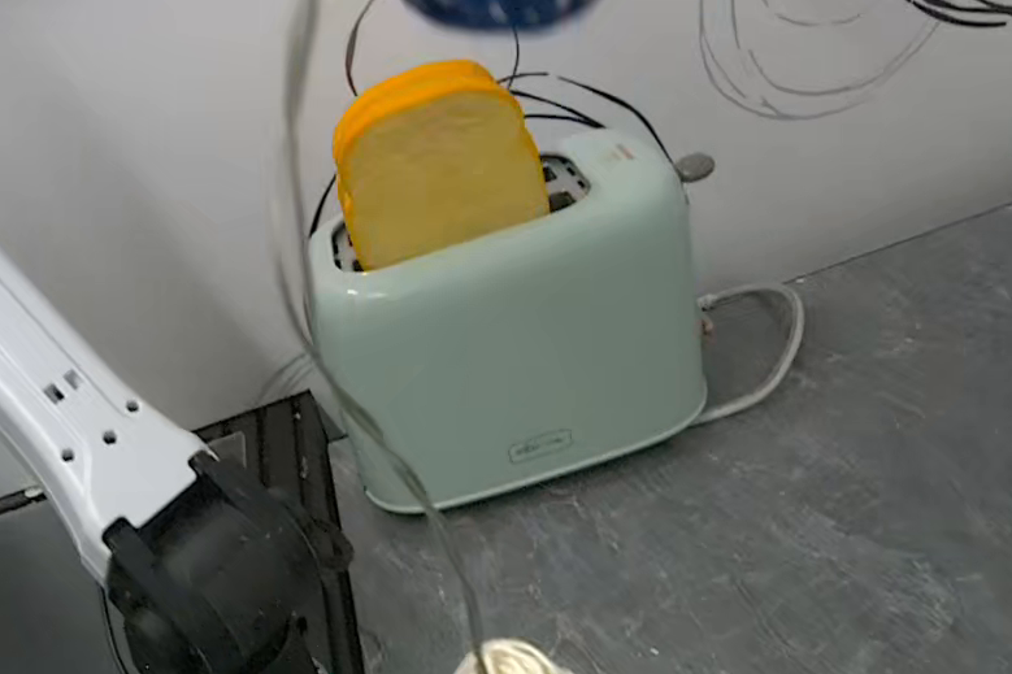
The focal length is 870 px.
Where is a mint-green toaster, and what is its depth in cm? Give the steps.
Pixel: (517, 349)
Edge pixels: (346, 390), (691, 259)
Size in the image = sqrt((691 - 346)^2 + (390 - 259)^2) = 369 px
True size: about 21.0 cm
Depth = focal length * true size / size in the image = 870 * 21.0 / 369 = 49.5 cm
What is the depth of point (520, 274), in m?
0.472
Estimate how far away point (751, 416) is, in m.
0.559
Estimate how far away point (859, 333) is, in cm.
59.3
